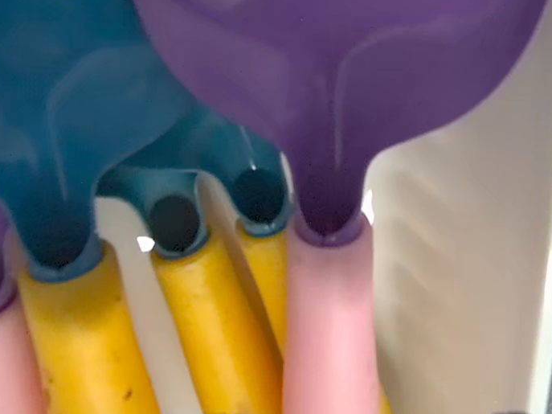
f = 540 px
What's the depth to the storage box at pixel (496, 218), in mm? Roughly 110 mm.
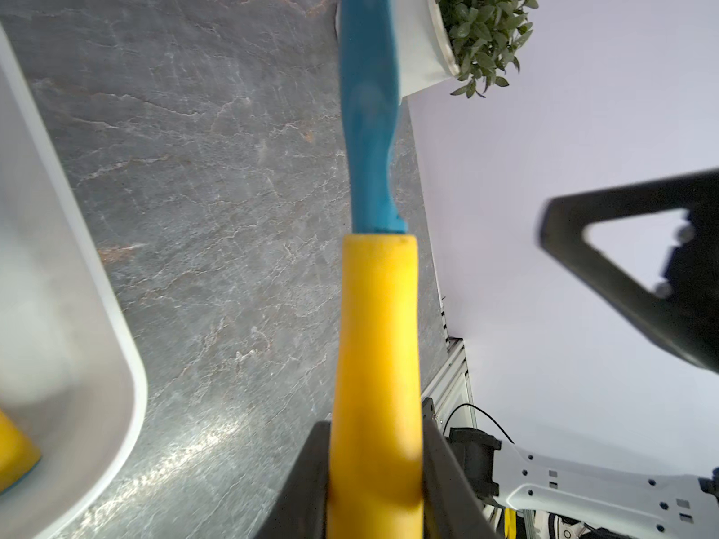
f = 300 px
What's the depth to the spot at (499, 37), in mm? Roughly 362 mm.
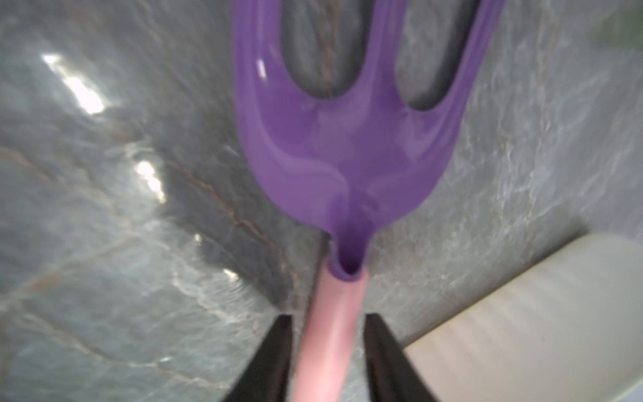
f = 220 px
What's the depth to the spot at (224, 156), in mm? Roughly 63 mm.
